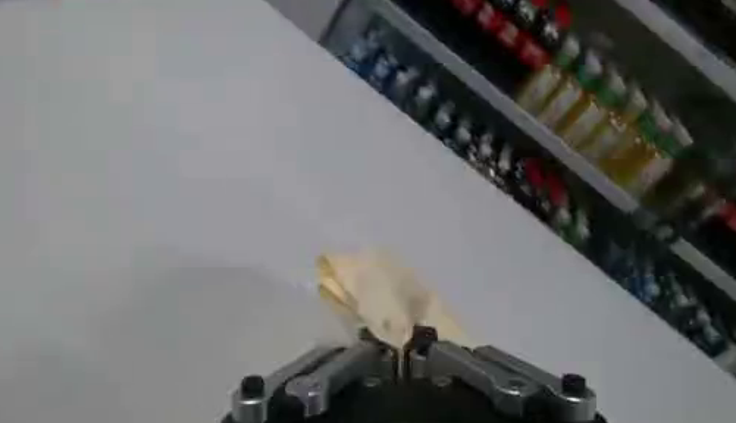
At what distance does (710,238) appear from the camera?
1325 millimetres

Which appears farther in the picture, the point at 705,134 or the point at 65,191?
the point at 705,134

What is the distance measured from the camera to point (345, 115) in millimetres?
485

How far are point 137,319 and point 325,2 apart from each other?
1943 millimetres

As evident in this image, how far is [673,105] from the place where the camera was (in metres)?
1.440

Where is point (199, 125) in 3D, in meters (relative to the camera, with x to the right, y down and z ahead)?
(-0.118, -0.060, 0.339)

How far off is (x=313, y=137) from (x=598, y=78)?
1.076m

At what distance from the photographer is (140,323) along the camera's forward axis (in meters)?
0.216

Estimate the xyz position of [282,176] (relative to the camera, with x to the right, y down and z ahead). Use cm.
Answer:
(-6.2, -2.5, 35.3)

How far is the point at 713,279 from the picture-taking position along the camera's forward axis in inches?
50.66

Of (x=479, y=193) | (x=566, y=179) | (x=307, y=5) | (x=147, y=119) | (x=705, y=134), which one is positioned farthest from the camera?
(x=307, y=5)

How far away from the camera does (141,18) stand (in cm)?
39.0

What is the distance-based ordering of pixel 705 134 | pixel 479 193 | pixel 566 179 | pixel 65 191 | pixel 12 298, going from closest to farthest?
pixel 12 298 → pixel 65 191 → pixel 479 193 → pixel 705 134 → pixel 566 179

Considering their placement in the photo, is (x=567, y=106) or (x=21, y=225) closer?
(x=21, y=225)

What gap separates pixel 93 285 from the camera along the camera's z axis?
0.215 m

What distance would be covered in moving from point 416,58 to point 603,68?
530 mm

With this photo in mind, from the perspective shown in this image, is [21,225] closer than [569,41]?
Yes

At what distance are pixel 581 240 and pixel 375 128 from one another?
1.071 metres

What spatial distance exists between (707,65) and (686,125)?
0.825ft

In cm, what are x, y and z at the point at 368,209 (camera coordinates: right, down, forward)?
(0.0, -0.2, 38.9)

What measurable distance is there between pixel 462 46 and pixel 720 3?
589 millimetres

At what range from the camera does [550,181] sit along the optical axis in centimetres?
138.8

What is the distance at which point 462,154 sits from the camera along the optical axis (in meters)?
1.381
